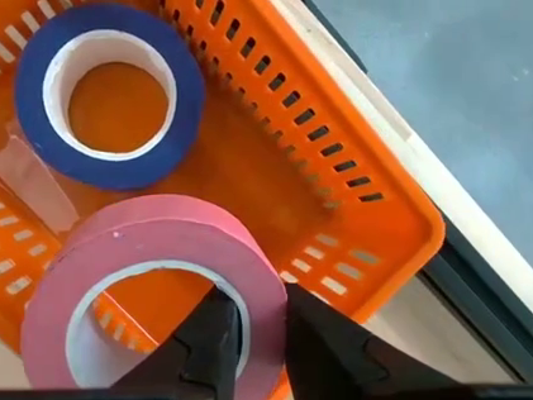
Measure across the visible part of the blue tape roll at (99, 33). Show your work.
Physical span ≈ 6.1 cm
Edges: (19, 65), (197, 125)
Span in the image = √((197 - 19)² + (125 - 65)²) = 188 px
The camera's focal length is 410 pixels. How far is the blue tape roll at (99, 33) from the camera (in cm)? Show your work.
Depth = focal length × physical span / span in the image = 410 × 6.1 / 188 = 13.3 cm
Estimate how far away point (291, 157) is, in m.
0.170
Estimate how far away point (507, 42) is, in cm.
107.1
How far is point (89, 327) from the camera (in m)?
0.107
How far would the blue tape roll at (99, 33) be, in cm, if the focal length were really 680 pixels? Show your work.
Depth = focal length × physical span / span in the image = 680 × 6.1 / 188 = 22.1 cm
